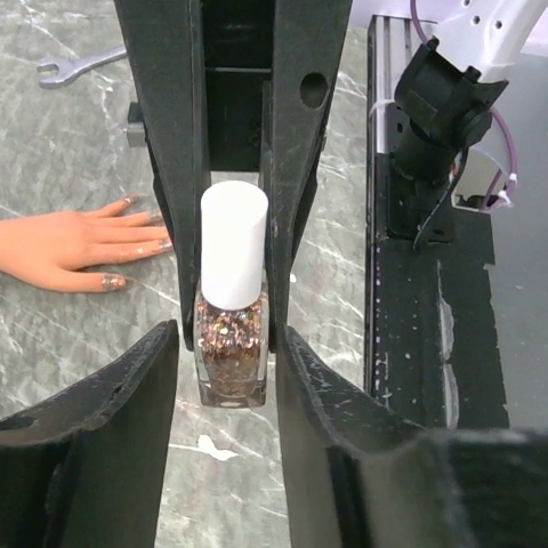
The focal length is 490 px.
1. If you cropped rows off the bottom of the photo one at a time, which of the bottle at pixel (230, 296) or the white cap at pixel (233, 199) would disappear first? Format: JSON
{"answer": "the bottle"}
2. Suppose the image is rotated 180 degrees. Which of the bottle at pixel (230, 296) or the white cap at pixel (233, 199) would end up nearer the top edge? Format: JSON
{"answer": "the bottle"}
